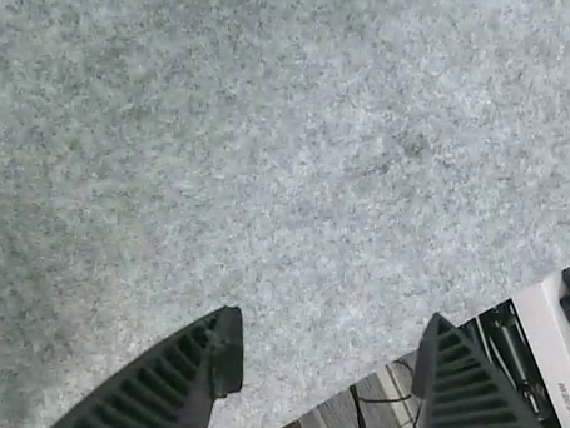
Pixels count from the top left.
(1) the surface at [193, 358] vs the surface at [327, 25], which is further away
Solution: The surface at [327, 25].
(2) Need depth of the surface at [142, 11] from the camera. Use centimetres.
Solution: 24.7cm.
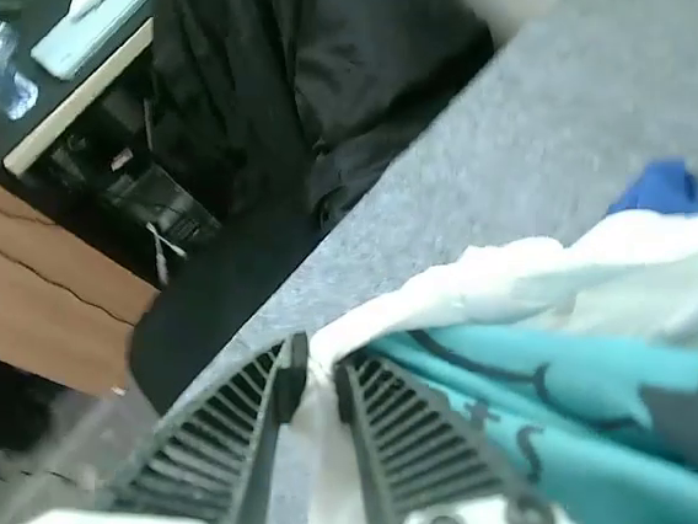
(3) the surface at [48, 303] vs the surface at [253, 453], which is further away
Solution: The surface at [48, 303].
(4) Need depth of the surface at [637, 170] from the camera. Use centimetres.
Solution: 35.4cm.
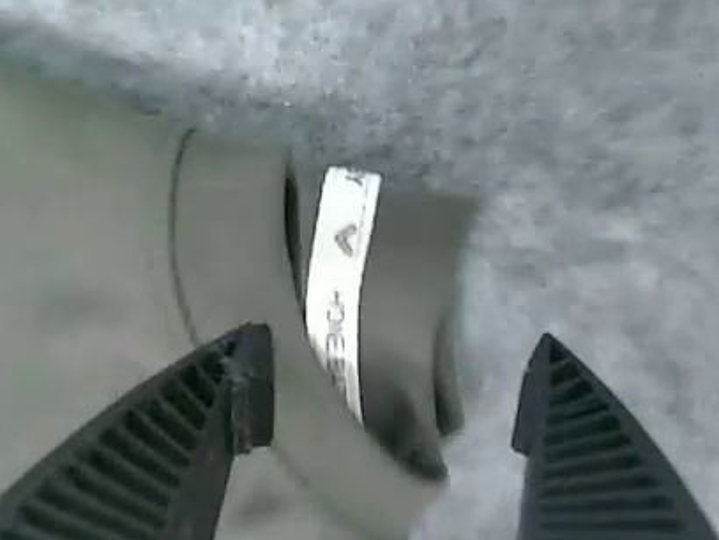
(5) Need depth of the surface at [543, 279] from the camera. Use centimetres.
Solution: 16.7cm.
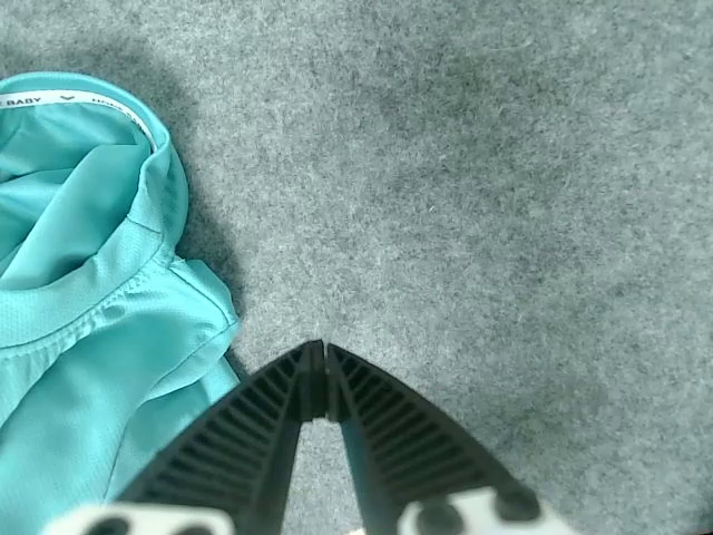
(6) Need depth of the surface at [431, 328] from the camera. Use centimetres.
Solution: 24.4cm.
